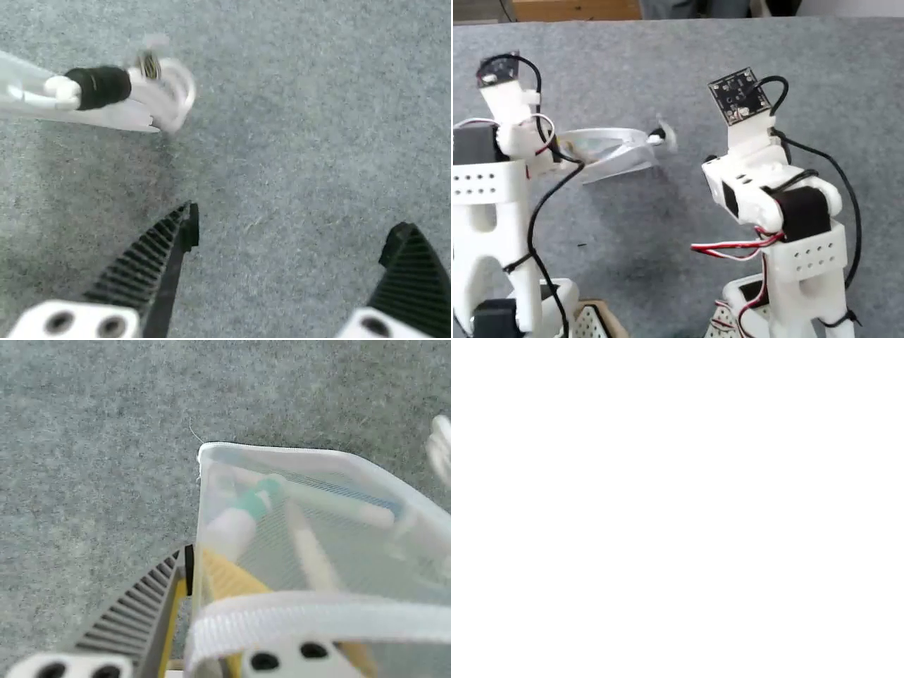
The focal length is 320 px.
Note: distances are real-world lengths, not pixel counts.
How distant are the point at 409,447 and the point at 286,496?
5.13 inches

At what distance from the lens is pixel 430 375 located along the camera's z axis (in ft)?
0.79

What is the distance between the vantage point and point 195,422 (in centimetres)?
23.4

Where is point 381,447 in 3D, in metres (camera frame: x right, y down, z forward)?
(0.126, -0.044, 0.247)

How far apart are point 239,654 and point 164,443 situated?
0.649 ft

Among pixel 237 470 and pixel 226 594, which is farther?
pixel 237 470

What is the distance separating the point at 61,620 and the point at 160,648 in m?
0.23

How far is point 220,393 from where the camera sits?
231 mm

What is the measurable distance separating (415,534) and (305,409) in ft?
0.37

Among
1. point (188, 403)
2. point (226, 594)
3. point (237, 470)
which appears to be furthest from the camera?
point (188, 403)

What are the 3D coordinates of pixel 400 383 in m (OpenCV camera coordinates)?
(0.136, -0.090, 0.239)

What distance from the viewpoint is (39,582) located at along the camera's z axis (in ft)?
0.83

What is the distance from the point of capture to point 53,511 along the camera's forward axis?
241 millimetres

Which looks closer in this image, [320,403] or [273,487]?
[273,487]

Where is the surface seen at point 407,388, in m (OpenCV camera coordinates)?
(0.142, -0.087, 0.240)

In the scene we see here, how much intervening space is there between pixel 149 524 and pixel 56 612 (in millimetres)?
105

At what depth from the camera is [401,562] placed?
0.19 metres

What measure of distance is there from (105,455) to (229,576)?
0.607 ft

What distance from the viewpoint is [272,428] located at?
239mm

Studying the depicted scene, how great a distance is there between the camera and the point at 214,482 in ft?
0.60

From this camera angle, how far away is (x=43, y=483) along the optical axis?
0.777ft

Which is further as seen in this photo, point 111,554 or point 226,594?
point 111,554

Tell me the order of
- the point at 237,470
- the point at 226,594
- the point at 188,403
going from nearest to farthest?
the point at 226,594 → the point at 237,470 → the point at 188,403
